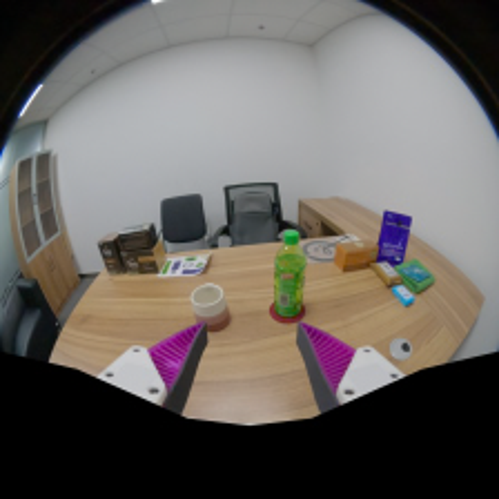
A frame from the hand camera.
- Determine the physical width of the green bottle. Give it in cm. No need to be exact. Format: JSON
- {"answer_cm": 6}
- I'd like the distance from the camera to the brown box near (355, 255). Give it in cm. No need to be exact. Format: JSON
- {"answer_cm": 55}
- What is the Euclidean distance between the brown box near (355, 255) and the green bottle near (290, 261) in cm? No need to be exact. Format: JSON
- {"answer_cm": 31}
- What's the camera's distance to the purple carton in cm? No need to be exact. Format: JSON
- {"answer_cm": 53}
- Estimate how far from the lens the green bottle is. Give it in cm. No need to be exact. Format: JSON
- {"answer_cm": 36}
